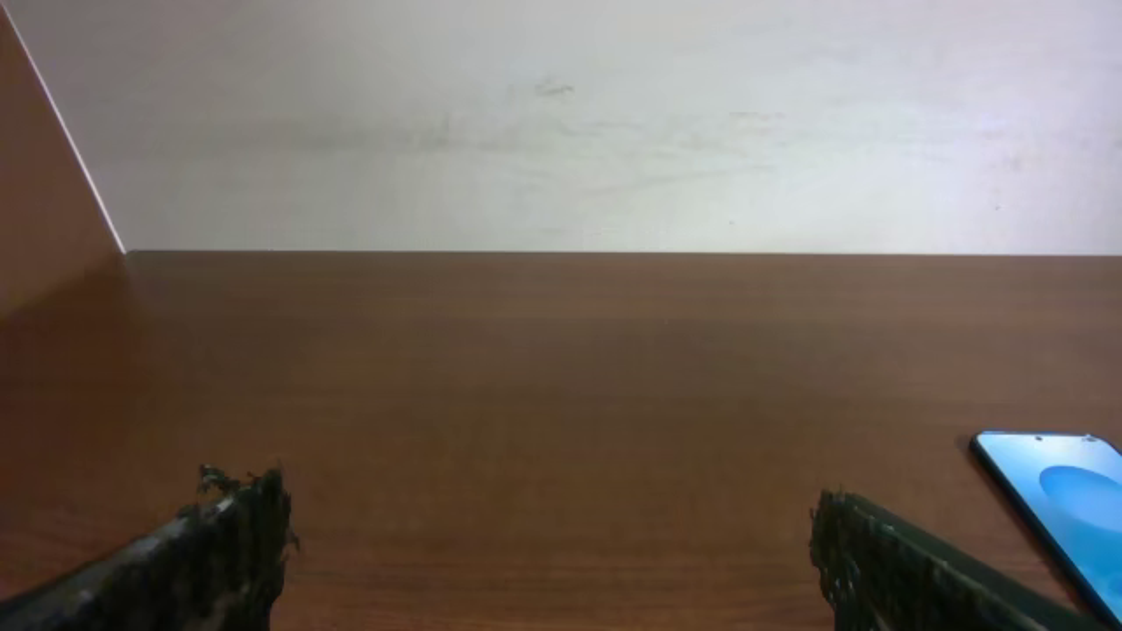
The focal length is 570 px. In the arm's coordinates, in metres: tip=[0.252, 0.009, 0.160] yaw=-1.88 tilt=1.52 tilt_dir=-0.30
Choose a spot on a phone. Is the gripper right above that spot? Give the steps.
Phone: at (1058, 470)
Where the gripper would land: below the picture
Error right in the picture ≈ 0.279 m
Error up in the picture ≈ 0.176 m
Picture right, in the arm's axes = (cos(yaw), sin(yaw)) = (cos(-1.88), sin(-1.88)) = (-0.304, -0.953)
Picture up, in the arm's axes = (-sin(yaw), cos(yaw)) = (0.953, -0.304)
Move = error right × picture right + error up × picture up = 0.279 × (-0.304, -0.953) + 0.176 × (0.953, -0.304) = (0.083, -0.319) m
New position = tip + move = (0.252, 0.009) + (0.083, -0.319) = (0.335, -0.310) m
Distance to move = √(0.083² + (-0.319)²) = 0.330 m
Lined up (within 0.02 m)? 0.330 ≥ 0.02, so no
